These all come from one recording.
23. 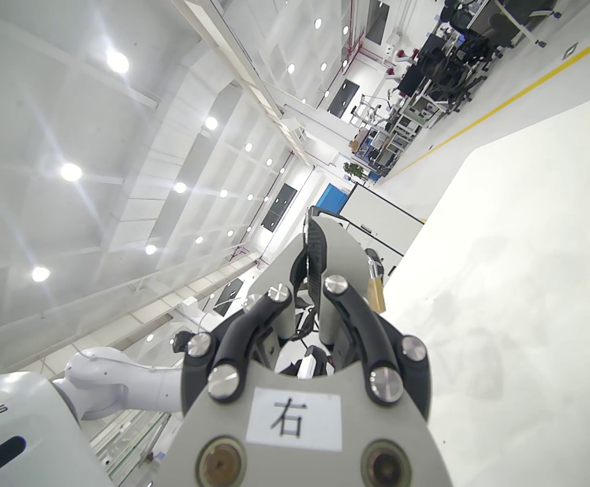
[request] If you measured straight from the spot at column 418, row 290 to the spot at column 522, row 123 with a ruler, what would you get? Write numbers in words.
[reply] Two hundred fourteen centimetres
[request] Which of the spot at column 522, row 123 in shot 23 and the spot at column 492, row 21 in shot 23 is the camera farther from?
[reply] The spot at column 492, row 21 in shot 23
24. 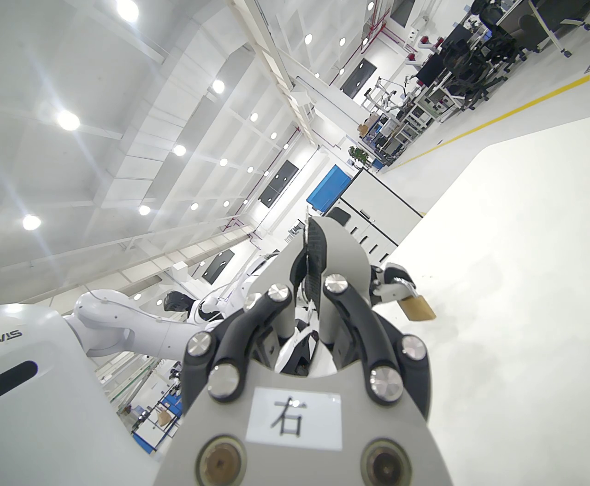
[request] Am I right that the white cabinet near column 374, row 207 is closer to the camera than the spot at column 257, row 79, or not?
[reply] Yes
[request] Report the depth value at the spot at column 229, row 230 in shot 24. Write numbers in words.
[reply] Seven hundred fifty centimetres
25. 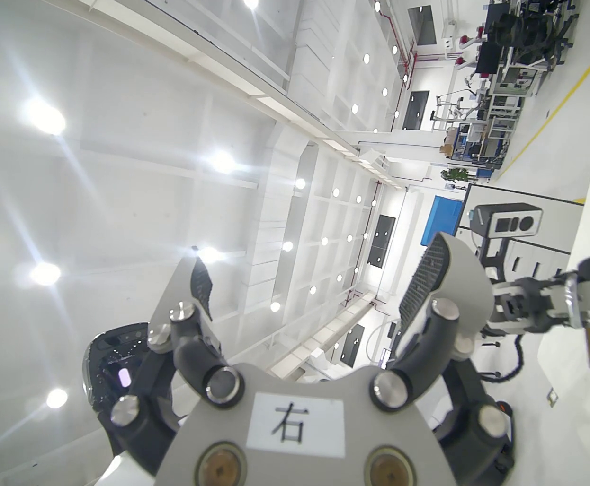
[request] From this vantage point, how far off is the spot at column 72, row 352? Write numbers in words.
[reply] Two hundred sixty-five centimetres
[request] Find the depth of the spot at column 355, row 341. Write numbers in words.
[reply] Eight hundred twelve centimetres
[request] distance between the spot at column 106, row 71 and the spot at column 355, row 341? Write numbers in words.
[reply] Nine hundred four centimetres
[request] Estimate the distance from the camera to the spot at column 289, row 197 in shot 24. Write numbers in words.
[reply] Six hundred ninety-six centimetres
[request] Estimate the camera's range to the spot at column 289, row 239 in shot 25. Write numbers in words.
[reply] Five hundred sixty centimetres
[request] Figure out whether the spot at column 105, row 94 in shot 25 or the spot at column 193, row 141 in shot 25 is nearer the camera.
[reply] The spot at column 105, row 94 in shot 25
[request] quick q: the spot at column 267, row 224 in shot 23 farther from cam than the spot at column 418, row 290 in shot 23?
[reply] Yes
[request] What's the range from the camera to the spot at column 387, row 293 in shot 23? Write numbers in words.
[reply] Fifty-five centimetres
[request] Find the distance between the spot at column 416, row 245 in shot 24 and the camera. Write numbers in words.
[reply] Fifty-four centimetres
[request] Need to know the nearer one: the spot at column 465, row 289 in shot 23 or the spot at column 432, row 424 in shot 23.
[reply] The spot at column 432, row 424 in shot 23
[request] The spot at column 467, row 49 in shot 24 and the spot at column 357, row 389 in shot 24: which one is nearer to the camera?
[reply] The spot at column 357, row 389 in shot 24
